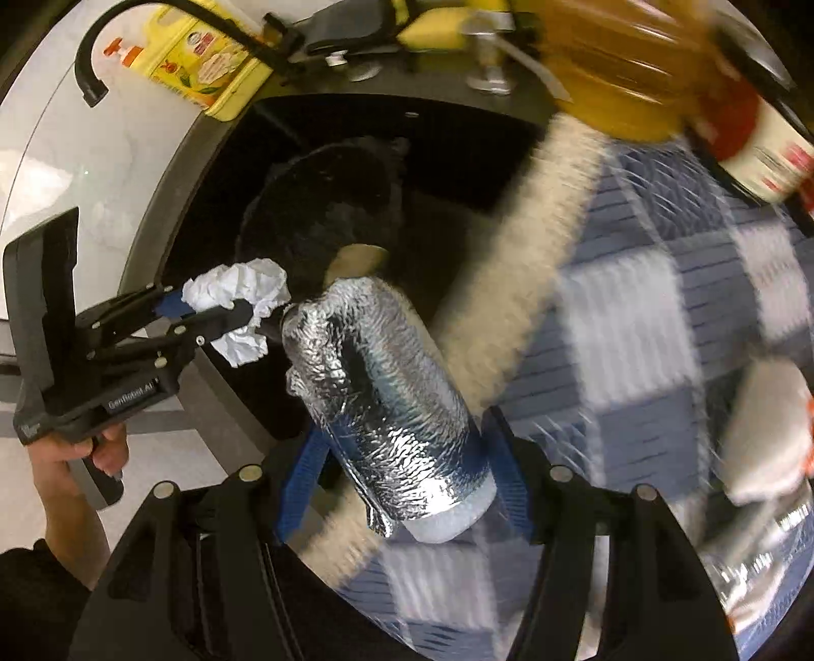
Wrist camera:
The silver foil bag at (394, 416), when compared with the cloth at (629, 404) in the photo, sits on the left.
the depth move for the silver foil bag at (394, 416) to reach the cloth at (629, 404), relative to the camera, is farther
